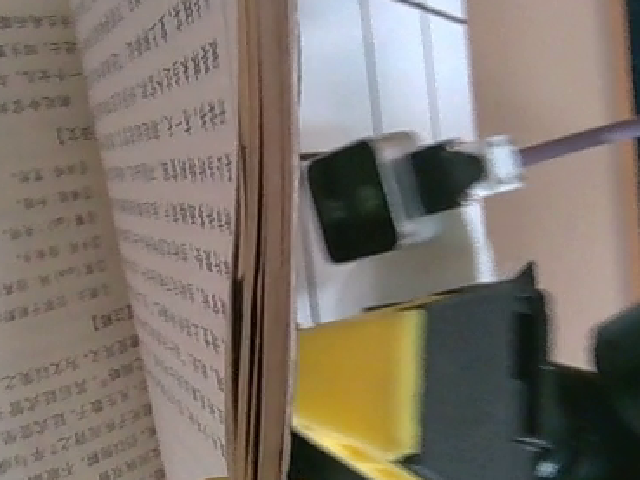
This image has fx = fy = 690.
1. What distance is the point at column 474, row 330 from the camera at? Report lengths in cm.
roughly 17.2 cm
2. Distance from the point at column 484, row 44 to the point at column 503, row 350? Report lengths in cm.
roughly 54.0 cm
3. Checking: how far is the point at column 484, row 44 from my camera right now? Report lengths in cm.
roughly 66.4 cm
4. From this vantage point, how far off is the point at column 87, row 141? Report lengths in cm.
roughly 20.4 cm
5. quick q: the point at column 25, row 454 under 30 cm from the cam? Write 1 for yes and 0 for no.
1
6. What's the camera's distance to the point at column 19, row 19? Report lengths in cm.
roughly 19.2 cm
